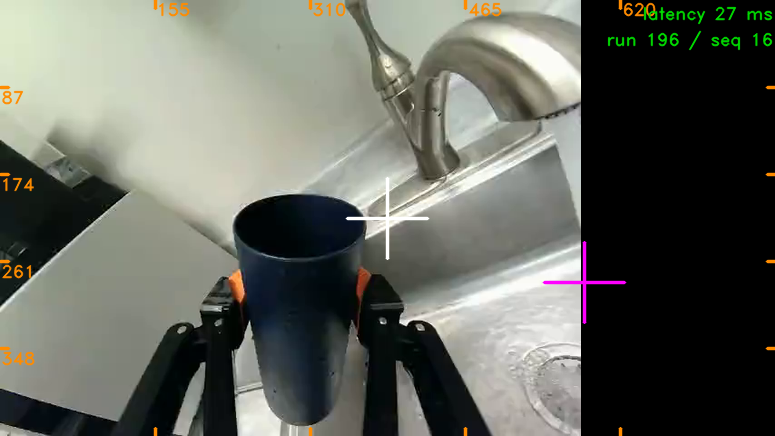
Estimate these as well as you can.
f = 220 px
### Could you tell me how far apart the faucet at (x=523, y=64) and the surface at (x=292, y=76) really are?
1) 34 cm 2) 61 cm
1

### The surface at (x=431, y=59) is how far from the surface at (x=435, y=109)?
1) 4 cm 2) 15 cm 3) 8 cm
3

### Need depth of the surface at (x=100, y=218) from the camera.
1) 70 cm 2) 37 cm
2

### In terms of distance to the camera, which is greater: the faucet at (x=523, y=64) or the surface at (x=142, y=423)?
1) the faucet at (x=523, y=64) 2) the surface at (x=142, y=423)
1

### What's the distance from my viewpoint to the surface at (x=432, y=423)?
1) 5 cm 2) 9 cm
2

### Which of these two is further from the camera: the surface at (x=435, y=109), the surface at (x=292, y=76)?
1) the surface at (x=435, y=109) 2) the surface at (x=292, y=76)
2

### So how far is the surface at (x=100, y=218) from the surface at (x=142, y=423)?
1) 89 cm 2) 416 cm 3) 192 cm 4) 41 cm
4

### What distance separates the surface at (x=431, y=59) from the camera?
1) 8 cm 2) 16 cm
2

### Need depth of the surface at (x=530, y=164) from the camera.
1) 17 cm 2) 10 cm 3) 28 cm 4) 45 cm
3

